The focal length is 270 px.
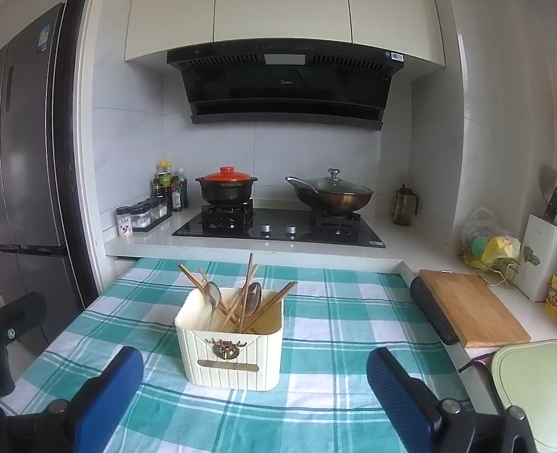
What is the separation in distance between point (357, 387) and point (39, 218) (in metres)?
1.22

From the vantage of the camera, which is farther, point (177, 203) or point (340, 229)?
point (177, 203)

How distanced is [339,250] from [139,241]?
0.69 meters

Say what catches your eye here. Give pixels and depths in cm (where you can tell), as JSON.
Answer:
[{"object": "pale green board", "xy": [550, 395]}, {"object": "orange-lidded pot", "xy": [227, 184], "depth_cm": 102.6}, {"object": "wooden cutting board", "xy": [475, 310], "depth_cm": 49.0}, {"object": "wok", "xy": [328, 194], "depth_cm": 94.5}, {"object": "gas hob", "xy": [281, 226], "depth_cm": 106.2}]

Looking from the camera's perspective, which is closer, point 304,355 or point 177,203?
point 304,355

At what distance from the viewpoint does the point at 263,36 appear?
82.0 cm

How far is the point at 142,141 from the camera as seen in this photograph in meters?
1.10

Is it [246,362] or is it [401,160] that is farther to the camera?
[401,160]

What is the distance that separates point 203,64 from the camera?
0.96 meters

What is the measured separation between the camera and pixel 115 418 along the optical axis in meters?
0.07

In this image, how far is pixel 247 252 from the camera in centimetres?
83.2

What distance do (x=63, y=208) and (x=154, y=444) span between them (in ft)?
2.85

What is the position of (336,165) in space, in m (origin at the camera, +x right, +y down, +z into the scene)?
(0.287, -0.306, 1.317)

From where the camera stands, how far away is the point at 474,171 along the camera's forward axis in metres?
0.79

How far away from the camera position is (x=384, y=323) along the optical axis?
0.58 m

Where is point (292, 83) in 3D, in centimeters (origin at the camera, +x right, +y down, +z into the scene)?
(7.0, -61.9, 106.2)

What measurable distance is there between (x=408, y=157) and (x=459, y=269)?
2.360ft

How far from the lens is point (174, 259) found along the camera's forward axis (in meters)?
0.85
